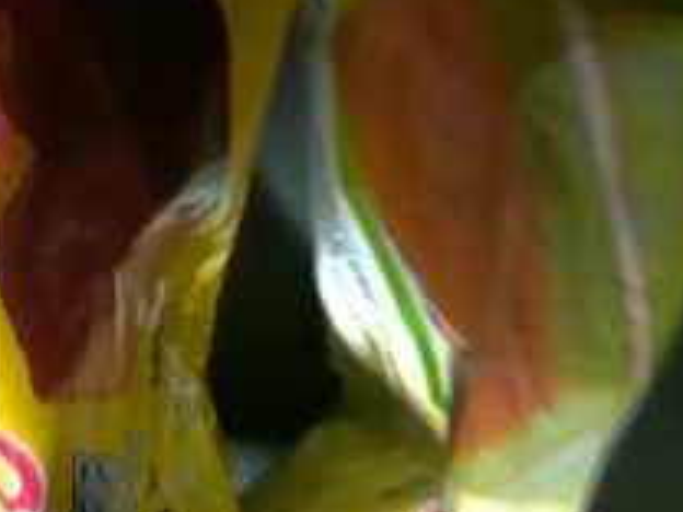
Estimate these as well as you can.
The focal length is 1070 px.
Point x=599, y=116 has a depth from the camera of 4 in.
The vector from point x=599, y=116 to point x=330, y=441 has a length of 2 in.
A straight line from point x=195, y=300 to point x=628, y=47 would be 2 in long.
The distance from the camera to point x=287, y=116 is 5 in.
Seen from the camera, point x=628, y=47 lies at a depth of 4 in.
